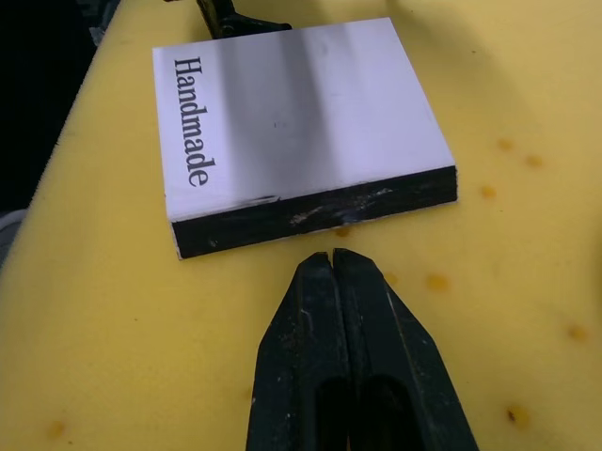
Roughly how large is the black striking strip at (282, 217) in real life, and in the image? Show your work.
Real span: about 8.5 cm
Edge pixels: (176, 240), (456, 182)
Span in the image = sqrt((456 - 176)^2 + (240 - 182)^2) = 286 px
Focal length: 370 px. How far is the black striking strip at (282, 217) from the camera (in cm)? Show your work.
Distance = focal length * real span / span in the image = 370 * 8.5 / 286 = 11.0 cm
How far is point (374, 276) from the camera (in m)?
0.081
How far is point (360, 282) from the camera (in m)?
0.078
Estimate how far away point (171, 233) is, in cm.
10.1
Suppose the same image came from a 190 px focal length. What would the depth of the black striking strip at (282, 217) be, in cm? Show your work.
Distance = focal length * real span / span in the image = 190 * 8.5 / 286 = 5.6 cm
